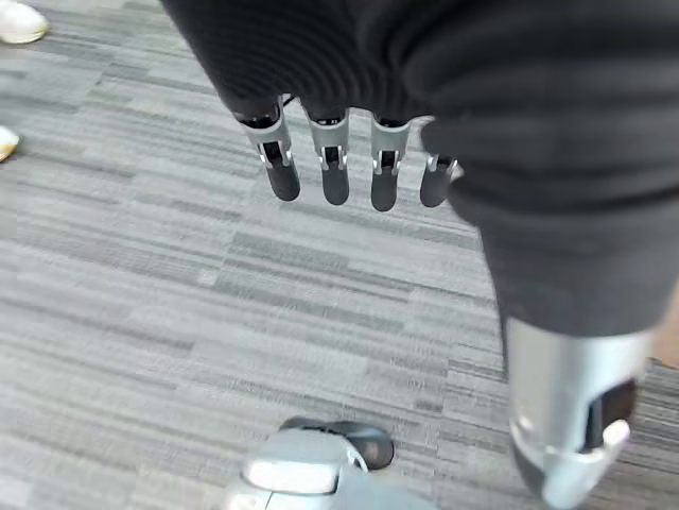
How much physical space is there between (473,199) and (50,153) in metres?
0.901

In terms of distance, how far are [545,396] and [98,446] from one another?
2.224ft

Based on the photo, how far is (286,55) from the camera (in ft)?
0.235

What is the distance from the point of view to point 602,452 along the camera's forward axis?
0.071 meters

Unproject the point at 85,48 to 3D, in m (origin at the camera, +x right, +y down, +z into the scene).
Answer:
(-0.596, -0.515, 0.752)

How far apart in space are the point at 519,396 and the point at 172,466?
62.3 centimetres

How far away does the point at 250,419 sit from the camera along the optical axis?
21.16 inches

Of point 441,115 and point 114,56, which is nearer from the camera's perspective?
point 441,115

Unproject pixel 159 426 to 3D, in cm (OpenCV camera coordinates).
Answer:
(-29.7, 24.2, 53.0)

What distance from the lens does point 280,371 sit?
564 millimetres

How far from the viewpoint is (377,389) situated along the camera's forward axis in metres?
0.555

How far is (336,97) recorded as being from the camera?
8.1 centimetres

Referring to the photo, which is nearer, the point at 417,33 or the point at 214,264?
the point at 417,33

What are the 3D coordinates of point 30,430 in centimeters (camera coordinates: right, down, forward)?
(-50.1, 24.8, 52.1)

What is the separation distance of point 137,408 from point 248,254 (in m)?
0.307

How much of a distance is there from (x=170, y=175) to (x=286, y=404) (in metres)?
0.498

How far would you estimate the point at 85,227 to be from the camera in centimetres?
62.7

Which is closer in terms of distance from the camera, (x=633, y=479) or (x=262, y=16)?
(x=262, y=16)

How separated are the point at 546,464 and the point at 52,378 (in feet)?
2.375

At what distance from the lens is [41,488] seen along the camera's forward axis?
52.1cm

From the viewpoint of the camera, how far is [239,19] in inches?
2.56
